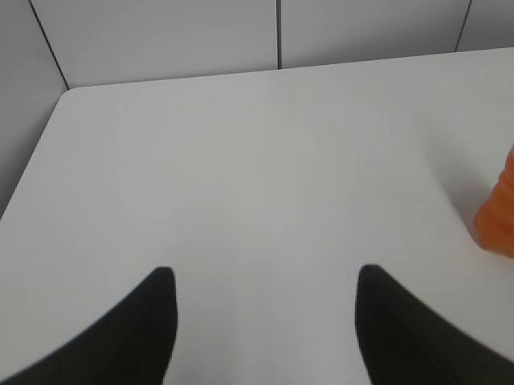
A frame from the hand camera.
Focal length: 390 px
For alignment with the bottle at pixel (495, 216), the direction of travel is right.
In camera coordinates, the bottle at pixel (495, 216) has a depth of 40.0 cm.
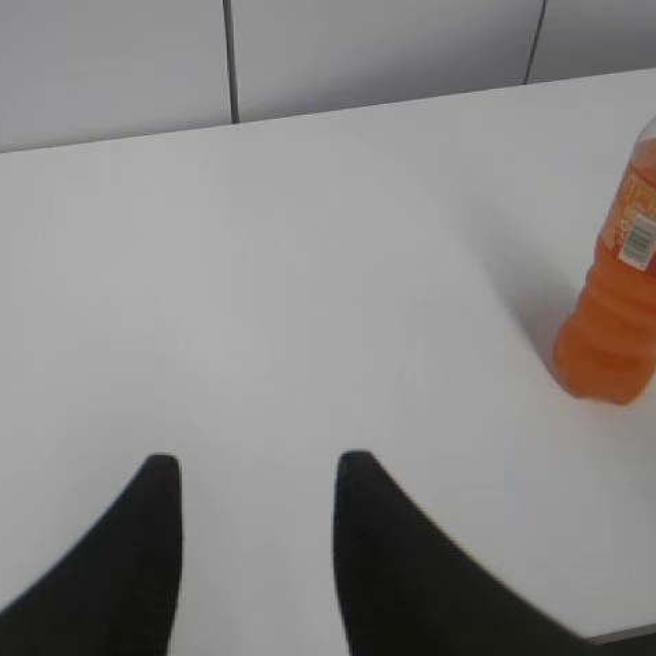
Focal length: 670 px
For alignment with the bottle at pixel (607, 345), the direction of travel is right.
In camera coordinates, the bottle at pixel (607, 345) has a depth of 40.5 cm.
